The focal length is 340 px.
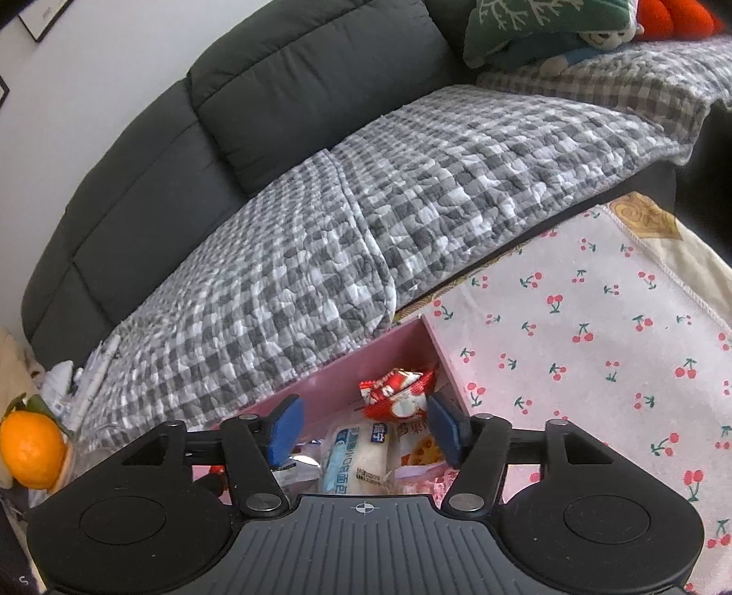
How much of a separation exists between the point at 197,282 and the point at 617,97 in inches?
24.72

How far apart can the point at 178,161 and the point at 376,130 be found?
19.01 inches

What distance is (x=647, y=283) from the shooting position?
0.18 metres

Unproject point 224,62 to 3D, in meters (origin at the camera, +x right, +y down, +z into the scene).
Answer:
(-0.329, -0.559, 0.626)

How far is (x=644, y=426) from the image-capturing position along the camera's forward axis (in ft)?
0.43

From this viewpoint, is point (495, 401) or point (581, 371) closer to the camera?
point (581, 371)

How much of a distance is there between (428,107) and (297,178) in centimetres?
26.9

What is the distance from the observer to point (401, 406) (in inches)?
7.35

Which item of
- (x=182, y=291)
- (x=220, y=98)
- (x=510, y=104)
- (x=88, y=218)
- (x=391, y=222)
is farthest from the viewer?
(x=88, y=218)

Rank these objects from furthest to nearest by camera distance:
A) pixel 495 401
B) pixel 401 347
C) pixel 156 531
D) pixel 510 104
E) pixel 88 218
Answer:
1. pixel 88 218
2. pixel 510 104
3. pixel 401 347
4. pixel 495 401
5. pixel 156 531

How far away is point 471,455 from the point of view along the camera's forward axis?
0.233 feet

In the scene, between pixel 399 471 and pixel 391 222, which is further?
pixel 391 222

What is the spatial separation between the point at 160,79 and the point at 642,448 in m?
1.19

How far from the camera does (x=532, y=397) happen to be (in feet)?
0.61

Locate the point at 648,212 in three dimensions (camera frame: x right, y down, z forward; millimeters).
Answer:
(234, -75, 210)

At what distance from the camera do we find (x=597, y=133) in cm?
24.8

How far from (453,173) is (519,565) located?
0.995 feet

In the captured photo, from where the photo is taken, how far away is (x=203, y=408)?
12.52 inches

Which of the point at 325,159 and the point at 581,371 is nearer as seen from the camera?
the point at 581,371

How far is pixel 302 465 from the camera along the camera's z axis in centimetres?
20.4

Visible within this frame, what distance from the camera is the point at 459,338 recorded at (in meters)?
0.25

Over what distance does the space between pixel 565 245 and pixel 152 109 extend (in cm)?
97.8

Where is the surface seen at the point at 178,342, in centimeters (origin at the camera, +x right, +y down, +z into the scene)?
(-21.6, 5.0, 35.5)
